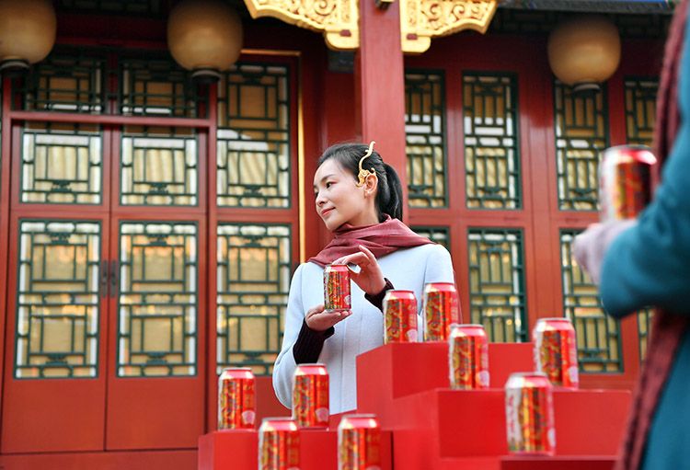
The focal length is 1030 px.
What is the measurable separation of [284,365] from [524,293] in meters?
3.21

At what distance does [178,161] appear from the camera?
5703mm

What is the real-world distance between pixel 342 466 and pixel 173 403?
11.3 ft

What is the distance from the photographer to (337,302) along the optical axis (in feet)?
8.64

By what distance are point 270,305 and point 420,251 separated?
2767 millimetres

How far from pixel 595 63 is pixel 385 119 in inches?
58.1

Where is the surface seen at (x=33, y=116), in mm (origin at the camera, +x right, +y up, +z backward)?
(-1678, 639, -5531)

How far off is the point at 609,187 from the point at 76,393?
4.42 metres

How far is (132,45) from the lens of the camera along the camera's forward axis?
18.9ft

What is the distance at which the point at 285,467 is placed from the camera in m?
2.22

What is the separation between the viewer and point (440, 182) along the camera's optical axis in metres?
5.91

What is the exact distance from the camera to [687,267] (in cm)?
110

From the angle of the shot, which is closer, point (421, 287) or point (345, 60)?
point (421, 287)

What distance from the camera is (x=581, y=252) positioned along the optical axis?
1.29m

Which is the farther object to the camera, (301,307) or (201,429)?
(201,429)

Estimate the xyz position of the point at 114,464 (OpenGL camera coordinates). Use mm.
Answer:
(-1188, -1186, -5293)

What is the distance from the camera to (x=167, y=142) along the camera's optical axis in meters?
5.71

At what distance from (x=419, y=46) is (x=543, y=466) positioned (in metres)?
3.80

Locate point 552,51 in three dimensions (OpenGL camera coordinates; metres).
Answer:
(1.21, 1.07, -6.00)

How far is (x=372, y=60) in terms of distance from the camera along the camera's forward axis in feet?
17.0
